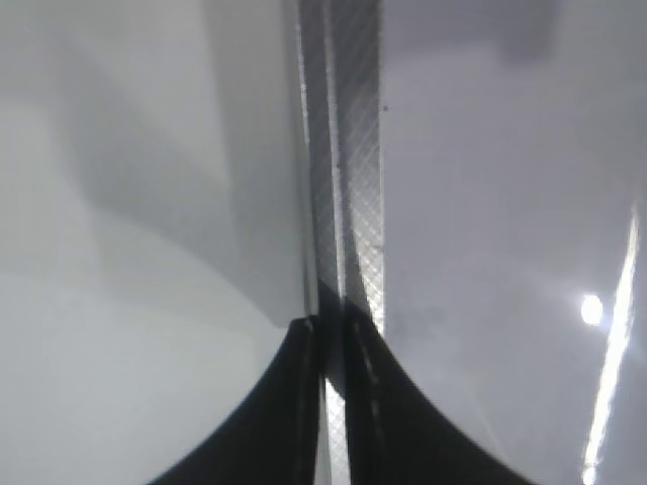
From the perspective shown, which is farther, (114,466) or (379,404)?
(114,466)

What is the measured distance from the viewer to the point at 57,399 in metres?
0.156

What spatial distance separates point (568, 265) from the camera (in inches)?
6.61

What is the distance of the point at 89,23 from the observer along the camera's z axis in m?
0.115

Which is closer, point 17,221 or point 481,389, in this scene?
point 17,221

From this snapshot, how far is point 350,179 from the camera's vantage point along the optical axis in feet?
0.439

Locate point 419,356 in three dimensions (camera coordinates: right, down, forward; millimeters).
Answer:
(33, 45, 172)

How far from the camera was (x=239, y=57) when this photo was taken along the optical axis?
0.403 ft

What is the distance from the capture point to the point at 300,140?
0.437 ft

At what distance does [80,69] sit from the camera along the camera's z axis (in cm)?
11.9

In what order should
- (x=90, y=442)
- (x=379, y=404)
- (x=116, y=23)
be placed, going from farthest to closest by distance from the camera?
(x=90, y=442) > (x=116, y=23) > (x=379, y=404)

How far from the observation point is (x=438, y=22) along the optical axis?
0.131m

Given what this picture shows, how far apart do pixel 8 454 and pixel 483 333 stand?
0.162m

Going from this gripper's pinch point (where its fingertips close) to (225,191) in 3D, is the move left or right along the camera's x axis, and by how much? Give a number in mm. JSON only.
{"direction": "left", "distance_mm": 30}

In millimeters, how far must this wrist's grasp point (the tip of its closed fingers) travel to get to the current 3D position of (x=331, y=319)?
20

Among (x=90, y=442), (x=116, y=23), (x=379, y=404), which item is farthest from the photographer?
(x=90, y=442)

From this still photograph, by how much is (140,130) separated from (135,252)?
0.035 metres

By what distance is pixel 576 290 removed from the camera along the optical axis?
0.173m

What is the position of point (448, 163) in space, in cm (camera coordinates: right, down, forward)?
(3.7, -1.8, 14.6)

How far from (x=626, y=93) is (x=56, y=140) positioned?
0.157 metres

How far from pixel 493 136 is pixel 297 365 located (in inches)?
3.60

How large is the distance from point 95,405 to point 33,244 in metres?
0.058

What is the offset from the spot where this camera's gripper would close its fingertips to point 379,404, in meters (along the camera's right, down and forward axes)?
(0.006, -0.006, -0.039)

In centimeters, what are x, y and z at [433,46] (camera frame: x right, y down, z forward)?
(2.9, -4.8, 13.3)

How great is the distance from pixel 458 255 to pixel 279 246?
58 millimetres

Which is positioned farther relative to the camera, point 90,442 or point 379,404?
point 90,442

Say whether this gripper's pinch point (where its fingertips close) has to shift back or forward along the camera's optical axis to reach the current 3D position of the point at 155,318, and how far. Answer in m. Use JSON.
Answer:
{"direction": "forward", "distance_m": 0.030}
